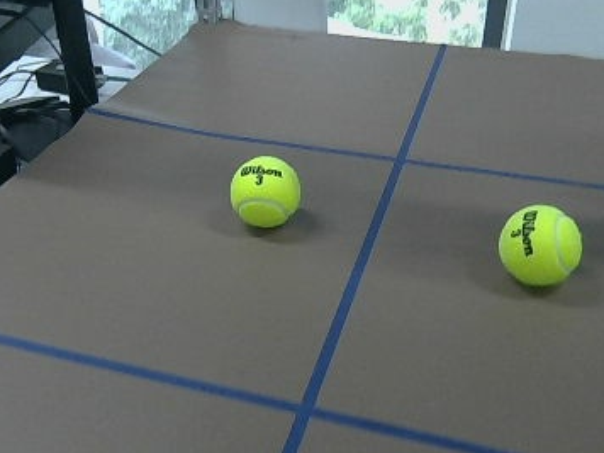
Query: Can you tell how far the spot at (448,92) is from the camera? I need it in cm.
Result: approximately 106.7 cm
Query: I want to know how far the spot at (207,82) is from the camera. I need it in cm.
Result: approximately 108.4 cm
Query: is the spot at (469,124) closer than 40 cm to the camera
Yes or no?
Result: no
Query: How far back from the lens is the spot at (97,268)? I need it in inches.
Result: approximately 28.1 in
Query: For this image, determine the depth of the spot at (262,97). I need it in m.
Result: approximately 1.043 m
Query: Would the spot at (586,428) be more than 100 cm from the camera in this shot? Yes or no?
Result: no
